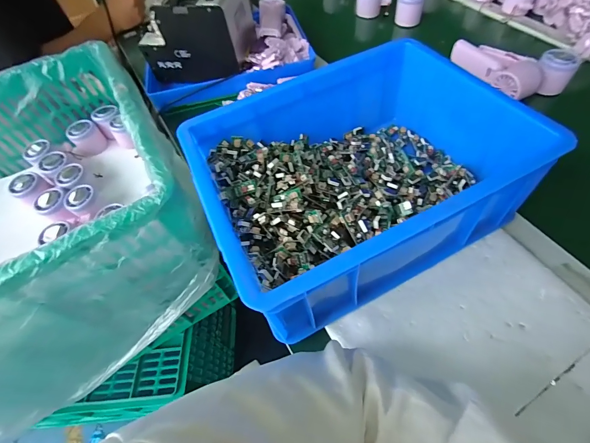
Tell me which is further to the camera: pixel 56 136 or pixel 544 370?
pixel 56 136

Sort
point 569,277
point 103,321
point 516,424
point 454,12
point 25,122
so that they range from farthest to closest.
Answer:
point 454,12, point 25,122, point 103,321, point 569,277, point 516,424

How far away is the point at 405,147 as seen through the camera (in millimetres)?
457

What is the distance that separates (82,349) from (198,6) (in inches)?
23.33

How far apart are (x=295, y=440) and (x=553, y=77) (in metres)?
0.632

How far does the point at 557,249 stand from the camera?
14.50 inches

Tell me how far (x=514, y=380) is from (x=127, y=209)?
457mm

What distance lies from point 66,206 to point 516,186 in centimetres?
66.8

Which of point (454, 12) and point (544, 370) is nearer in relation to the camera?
point (544, 370)

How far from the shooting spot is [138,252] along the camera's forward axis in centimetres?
45.3

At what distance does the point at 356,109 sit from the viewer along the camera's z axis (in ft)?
1.494

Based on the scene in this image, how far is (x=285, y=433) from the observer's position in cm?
17.2

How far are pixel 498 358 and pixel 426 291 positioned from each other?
9.0 centimetres

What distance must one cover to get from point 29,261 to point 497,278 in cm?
52.8

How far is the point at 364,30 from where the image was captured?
732 mm

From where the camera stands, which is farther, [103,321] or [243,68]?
[243,68]

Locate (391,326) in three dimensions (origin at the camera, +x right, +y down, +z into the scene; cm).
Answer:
(10.5, 11.3, 33.1)

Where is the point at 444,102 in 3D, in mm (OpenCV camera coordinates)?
(205, -162, 409)

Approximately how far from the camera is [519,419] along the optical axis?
278 millimetres

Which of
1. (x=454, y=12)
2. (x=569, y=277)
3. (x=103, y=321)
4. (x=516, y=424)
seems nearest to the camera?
(x=516, y=424)

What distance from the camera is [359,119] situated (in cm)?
46.8

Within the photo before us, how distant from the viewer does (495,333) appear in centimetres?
31.3

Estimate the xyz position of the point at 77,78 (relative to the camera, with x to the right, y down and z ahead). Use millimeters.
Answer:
(-432, -286, 630)
